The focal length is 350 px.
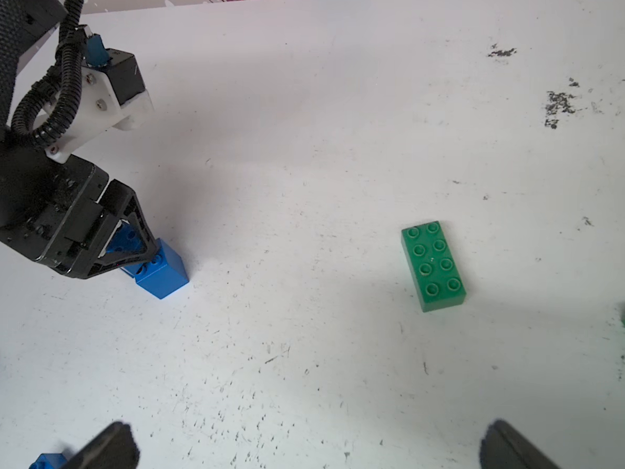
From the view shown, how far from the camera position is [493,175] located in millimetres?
329

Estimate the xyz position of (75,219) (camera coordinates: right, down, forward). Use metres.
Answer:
(-0.149, -0.009, 0.220)

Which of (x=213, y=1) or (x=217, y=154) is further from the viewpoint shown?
(x=213, y=1)

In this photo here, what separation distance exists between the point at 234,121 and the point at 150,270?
212mm

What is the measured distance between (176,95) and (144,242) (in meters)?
0.276

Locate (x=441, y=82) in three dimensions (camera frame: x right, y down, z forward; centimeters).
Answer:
(14.4, -15.8, 39.9)

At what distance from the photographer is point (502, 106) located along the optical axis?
366 millimetres

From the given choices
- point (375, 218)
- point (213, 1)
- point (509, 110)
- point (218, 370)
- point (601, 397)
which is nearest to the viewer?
point (601, 397)

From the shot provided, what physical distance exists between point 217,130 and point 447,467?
0.394 m

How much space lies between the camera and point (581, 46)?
382 mm

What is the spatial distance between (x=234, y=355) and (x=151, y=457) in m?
0.094

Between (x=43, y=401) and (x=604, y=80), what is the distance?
603 mm

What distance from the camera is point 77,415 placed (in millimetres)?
303

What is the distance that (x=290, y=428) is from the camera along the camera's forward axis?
0.868 feet

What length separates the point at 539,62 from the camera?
0.383m

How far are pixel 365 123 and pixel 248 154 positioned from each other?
0.447 ft

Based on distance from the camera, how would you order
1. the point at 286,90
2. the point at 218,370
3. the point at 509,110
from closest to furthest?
the point at 218,370 → the point at 509,110 → the point at 286,90

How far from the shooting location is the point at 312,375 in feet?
0.917

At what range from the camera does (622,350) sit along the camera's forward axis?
0.245 meters

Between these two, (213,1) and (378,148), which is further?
(213,1)

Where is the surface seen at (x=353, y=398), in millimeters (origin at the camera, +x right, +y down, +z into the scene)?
(31, 115, 265)

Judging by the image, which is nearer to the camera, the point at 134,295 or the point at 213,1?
the point at 134,295

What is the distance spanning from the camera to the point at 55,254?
0.215m
